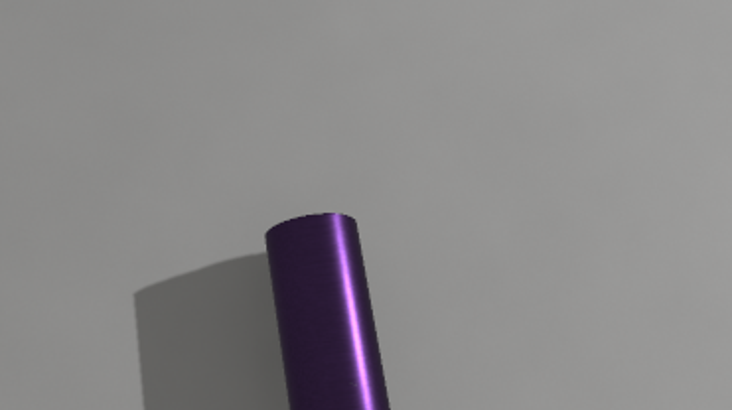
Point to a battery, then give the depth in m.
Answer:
(336, 391), 0.180 m

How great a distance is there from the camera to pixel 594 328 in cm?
21.5

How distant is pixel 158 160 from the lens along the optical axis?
0.214 metres

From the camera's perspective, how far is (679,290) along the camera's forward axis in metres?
0.221

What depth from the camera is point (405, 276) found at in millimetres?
213

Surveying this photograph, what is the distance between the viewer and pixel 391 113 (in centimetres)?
22.7

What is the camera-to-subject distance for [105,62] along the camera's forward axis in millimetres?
221

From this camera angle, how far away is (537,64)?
0.782ft

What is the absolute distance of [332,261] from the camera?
18.9cm
